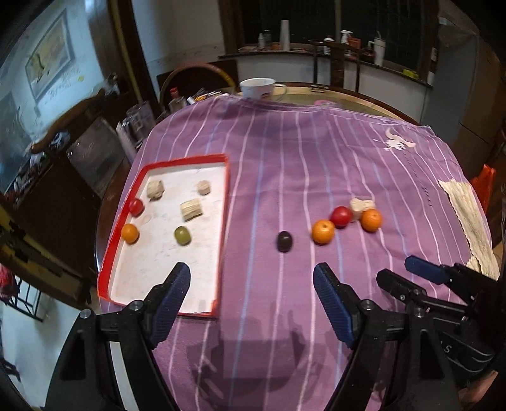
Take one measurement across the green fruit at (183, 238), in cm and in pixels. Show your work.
Physical size ~ 3.0 cm
Edges: (178, 227), (186, 245)
Size in pixels = sqrt((186 - 178)**2 + (245 - 227)**2) = 20 px
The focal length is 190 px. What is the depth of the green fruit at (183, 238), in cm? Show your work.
Depth = focal length * physical size / size in pixels = 190 * 3.0 / 20 = 28.5 cm
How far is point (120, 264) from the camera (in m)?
0.274
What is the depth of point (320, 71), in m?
1.173
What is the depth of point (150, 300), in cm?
7.5
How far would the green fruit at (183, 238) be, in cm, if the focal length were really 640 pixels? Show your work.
Depth = focal length * physical size / size in pixels = 640 * 3.0 / 20 = 96.0 cm
